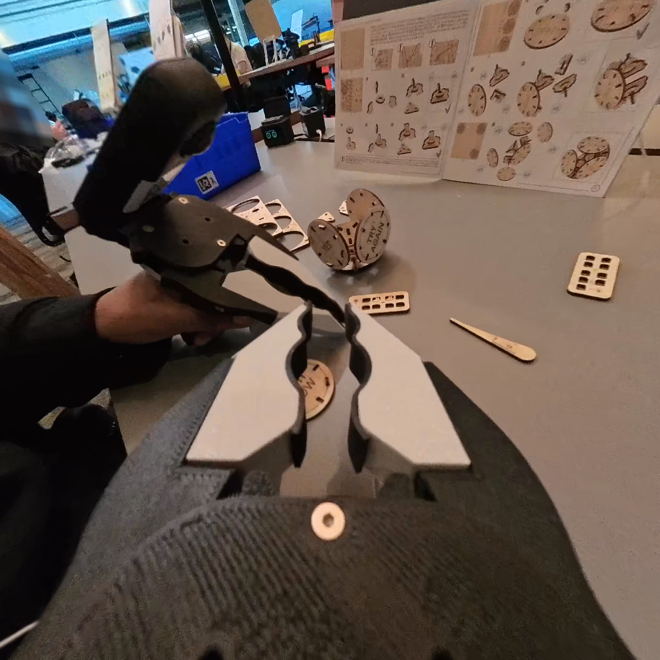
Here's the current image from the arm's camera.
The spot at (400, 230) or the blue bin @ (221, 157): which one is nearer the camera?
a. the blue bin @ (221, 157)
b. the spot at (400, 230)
b
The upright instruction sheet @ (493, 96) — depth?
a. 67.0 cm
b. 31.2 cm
b
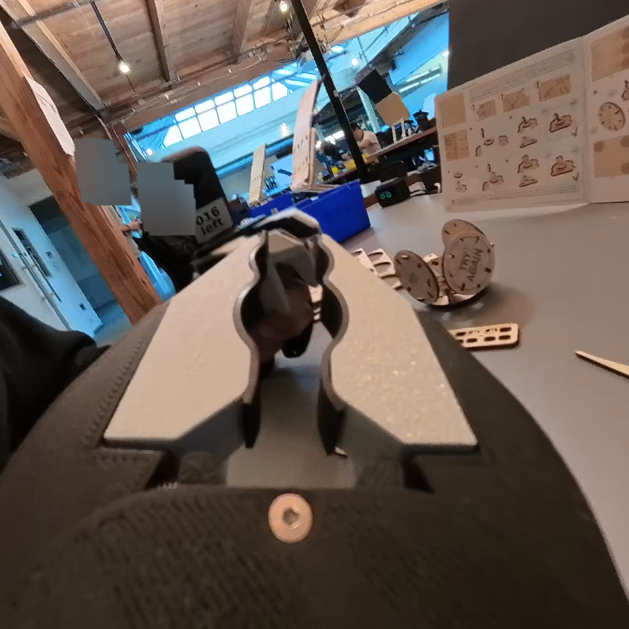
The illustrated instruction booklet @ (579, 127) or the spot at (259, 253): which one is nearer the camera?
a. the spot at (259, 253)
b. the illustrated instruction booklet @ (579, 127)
a
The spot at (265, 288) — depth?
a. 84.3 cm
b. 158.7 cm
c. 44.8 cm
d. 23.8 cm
d
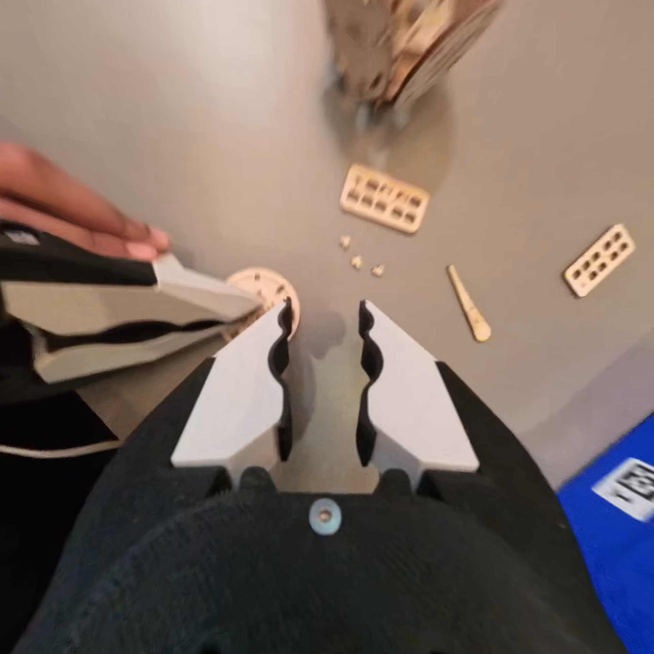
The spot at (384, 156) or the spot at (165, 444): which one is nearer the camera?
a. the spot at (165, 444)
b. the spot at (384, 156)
a
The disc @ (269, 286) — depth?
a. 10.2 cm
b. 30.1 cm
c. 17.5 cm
c
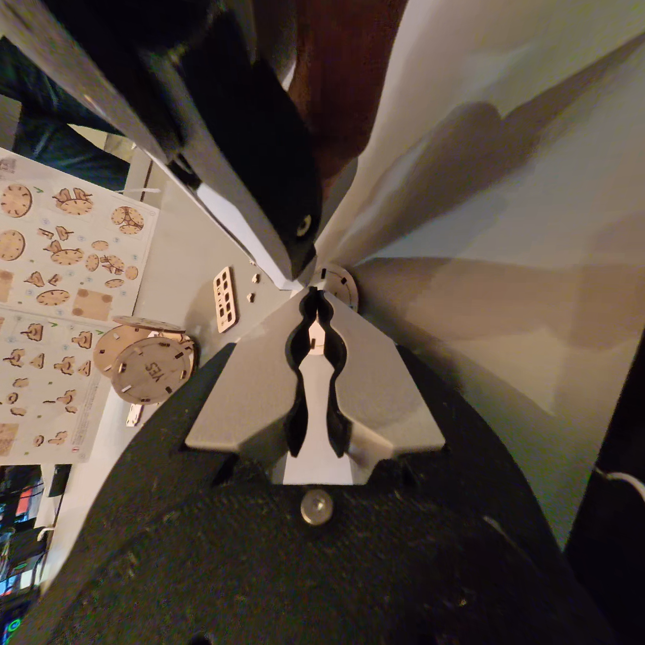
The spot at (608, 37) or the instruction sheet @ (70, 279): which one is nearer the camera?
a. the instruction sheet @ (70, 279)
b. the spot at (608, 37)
b
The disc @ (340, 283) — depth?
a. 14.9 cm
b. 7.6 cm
a
